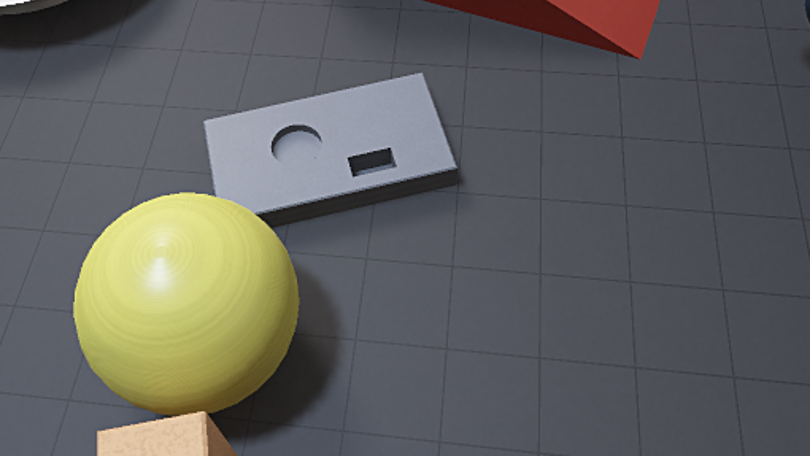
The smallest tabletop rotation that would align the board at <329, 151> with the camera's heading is 76°.
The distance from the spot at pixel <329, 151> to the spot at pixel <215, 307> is 0.084 meters.
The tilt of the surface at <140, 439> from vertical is 90°.
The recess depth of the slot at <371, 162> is 0.009 meters.
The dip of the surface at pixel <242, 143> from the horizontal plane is 0°.
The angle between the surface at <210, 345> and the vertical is 40°.
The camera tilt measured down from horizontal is 61°.
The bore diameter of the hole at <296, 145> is 0.016 meters.
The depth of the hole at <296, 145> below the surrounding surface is 0.004 meters.
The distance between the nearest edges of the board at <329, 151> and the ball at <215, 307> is 0.010 meters.
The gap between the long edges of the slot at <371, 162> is 0.008 meters.
